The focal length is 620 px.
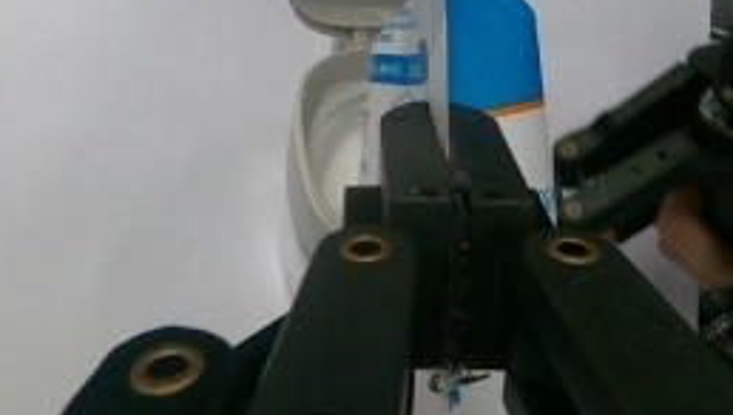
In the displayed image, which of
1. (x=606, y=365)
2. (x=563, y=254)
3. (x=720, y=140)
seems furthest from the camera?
(x=720, y=140)

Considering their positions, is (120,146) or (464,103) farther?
(120,146)

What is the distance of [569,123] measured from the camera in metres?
0.351

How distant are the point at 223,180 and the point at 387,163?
0.216 m

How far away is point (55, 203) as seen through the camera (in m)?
0.284

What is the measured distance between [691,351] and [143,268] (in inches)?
10.01

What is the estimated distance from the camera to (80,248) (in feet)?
0.911

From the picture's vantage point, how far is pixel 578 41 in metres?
0.379

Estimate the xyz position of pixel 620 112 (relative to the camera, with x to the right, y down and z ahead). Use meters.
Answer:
(0.084, -0.032, 0.199)

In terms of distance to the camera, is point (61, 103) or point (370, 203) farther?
point (61, 103)

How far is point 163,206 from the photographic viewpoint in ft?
0.956

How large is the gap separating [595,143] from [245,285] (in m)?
0.163

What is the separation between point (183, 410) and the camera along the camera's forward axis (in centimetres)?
5.8

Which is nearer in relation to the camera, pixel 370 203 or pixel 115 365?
pixel 115 365

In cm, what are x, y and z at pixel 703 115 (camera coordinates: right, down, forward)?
(10.5, -2.9, 18.6)

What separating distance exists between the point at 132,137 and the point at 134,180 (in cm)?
2.4

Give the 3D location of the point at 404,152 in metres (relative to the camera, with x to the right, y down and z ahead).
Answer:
(0.006, -0.009, 0.102)

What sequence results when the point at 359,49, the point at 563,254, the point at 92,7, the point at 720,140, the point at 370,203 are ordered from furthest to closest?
the point at 92,7 → the point at 359,49 → the point at 720,140 → the point at 370,203 → the point at 563,254

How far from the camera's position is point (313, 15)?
209 mm

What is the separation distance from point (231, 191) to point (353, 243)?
0.747 ft

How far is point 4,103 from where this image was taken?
0.988ft

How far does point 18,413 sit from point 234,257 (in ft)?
0.332

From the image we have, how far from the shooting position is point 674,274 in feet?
1.041
